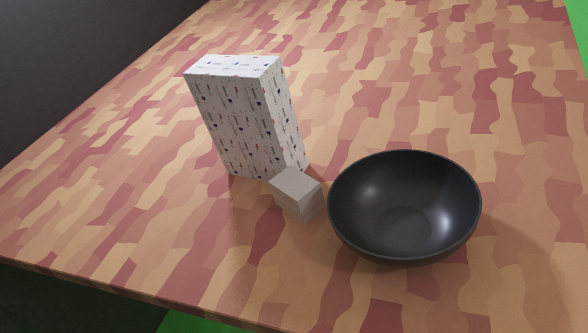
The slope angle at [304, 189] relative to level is 1 deg.
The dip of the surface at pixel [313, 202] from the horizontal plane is 90 deg.
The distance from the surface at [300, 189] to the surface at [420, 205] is 17.0 centimeters.
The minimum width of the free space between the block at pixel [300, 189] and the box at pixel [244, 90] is 0.4 centimeters.
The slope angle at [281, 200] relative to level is 90 deg.
